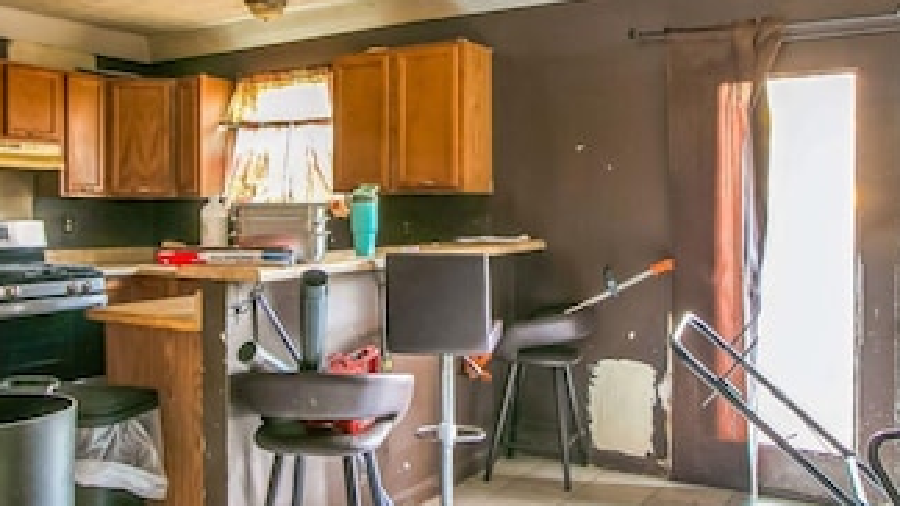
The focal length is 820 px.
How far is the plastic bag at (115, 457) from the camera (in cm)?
274.0
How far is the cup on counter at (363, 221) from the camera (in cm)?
342.2
